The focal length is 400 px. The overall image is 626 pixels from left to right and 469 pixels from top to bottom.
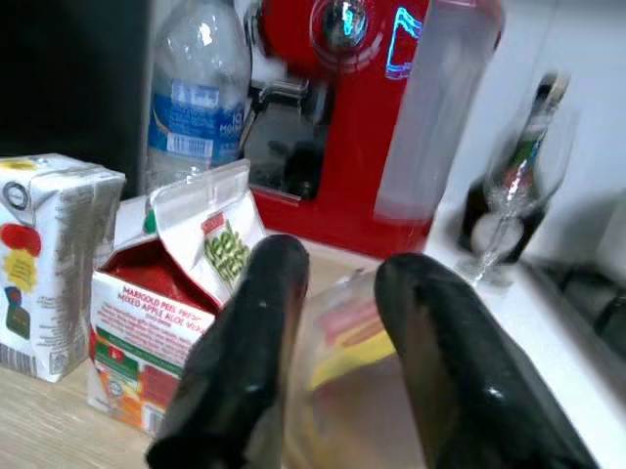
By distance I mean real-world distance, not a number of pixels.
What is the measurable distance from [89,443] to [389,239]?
320 mm

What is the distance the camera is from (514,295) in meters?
0.41

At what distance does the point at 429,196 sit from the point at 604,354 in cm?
20.3

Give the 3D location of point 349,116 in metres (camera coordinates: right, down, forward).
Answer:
(0.039, -0.112, 0.390)

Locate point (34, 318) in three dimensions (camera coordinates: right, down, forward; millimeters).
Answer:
(-117, 37, 167)

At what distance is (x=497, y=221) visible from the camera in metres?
0.46

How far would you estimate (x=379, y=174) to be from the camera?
39.9cm

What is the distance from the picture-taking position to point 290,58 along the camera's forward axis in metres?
0.39

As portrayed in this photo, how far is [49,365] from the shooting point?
0.18m

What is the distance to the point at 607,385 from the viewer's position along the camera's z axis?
28.5cm

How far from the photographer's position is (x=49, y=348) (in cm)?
17.3

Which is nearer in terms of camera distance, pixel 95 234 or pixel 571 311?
pixel 95 234

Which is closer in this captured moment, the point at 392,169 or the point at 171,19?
the point at 171,19

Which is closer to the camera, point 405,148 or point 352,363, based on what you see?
point 352,363

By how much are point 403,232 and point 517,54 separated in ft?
1.02

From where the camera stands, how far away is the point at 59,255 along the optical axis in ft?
0.52
